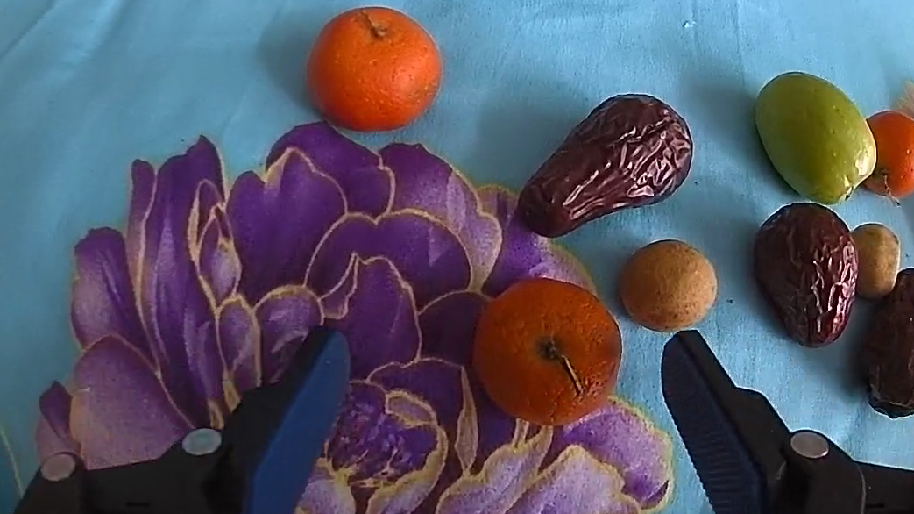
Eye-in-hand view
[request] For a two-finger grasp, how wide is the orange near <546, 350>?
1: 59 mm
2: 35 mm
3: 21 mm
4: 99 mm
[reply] 2
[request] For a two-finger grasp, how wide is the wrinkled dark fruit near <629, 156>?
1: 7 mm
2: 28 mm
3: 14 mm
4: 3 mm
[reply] 2
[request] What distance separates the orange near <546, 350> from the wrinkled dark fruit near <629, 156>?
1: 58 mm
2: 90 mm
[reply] 1
